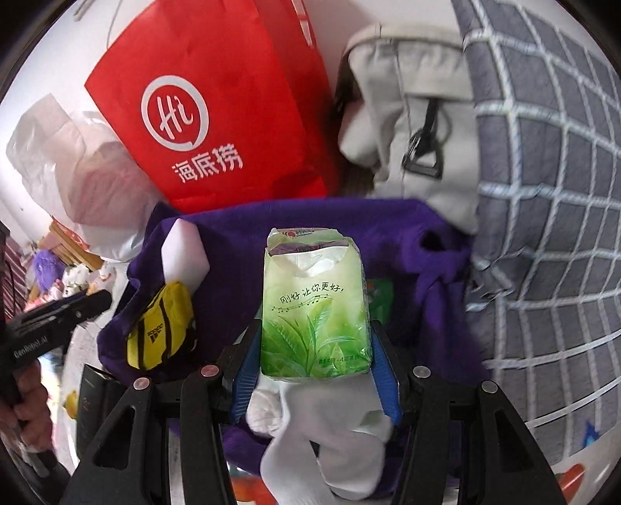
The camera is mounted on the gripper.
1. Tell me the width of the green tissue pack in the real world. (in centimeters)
approx. 5.0 cm
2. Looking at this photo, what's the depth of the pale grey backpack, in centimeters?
approx. 14.4 cm
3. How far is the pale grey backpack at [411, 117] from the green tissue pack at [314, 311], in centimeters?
approx. 15.4 cm
